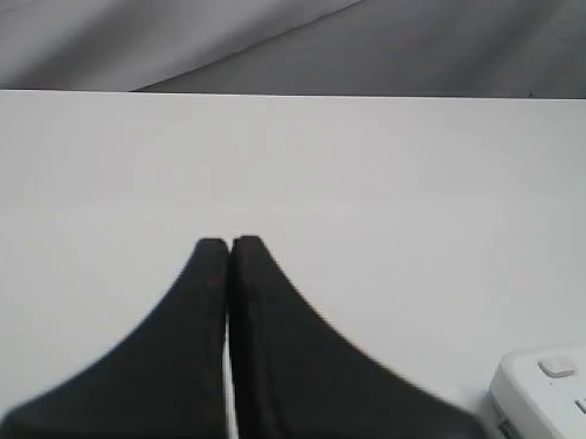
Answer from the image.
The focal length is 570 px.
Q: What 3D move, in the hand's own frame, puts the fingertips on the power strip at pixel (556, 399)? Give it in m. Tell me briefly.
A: Approximately 0.162 metres to the right, 0.147 metres down and 0.126 metres forward.
